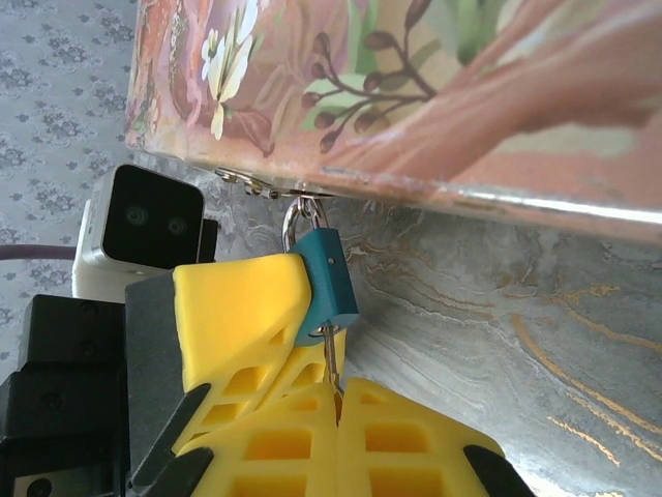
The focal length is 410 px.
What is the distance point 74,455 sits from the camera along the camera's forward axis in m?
0.122

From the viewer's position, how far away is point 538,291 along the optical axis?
4.64 inches

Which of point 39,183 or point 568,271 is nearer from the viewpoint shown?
point 568,271

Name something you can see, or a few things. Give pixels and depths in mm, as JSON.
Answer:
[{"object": "slim key", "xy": [331, 358], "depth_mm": 108}, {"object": "padlock", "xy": [325, 273], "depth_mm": 102}]

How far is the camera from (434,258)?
14.9 centimetres

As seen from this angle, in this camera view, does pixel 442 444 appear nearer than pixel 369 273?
Yes

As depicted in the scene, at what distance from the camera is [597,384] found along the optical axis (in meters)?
0.104

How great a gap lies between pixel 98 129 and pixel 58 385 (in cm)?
64.4

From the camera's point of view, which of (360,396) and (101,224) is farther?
(101,224)

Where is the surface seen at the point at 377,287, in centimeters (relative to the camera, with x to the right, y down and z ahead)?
(1.9, 1.6, 17.2)

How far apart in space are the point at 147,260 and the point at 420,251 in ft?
0.368

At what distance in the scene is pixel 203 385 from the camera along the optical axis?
9.6cm

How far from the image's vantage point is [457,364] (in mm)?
138

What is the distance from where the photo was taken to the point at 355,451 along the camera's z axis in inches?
2.43

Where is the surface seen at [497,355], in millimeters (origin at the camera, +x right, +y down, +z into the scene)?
(52, 34, 127)

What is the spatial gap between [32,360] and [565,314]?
0.511 feet

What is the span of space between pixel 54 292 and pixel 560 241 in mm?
705

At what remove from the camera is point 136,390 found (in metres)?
0.112
